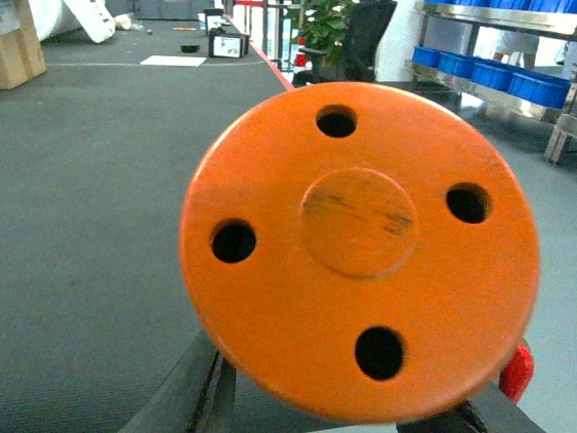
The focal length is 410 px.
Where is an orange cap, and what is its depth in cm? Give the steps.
Pixel: (361, 254)
Endpoints: (196, 170), (521, 333)
Size in the image = sqrt((521 - 196)**2 + (333 - 170)**2) = 364 px
Physical size ~ 6.2 cm
Distance from the camera = focal length * physical size / size in the image = 410 * 6.2 / 364 = 7.0 cm
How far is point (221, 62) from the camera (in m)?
1.50
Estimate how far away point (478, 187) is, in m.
0.07
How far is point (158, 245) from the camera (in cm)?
49.8
